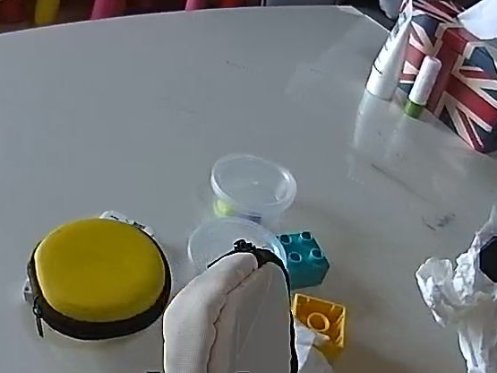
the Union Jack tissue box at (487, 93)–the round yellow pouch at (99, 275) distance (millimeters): 428
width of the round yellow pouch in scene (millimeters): 77
